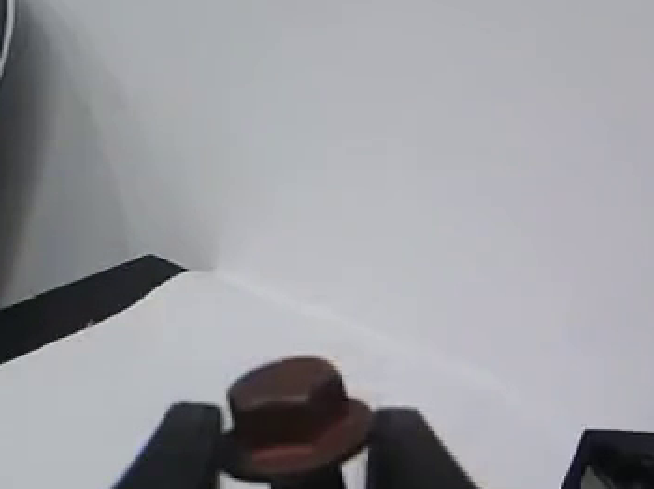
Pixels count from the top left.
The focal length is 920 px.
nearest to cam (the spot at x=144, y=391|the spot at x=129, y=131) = The spot at x=144, y=391
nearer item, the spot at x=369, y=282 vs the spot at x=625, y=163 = The spot at x=625, y=163
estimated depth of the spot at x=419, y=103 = 70.4 cm
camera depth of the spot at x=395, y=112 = 71.8 cm
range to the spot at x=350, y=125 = 74.3 cm
